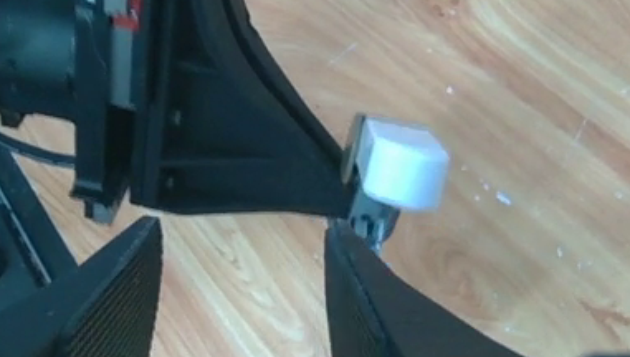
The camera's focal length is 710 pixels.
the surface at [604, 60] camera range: 384 millimeters
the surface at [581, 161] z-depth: 370 millimeters
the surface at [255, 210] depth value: 277 millimeters
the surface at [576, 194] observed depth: 366 millimeters
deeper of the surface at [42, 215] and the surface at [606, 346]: the surface at [42, 215]
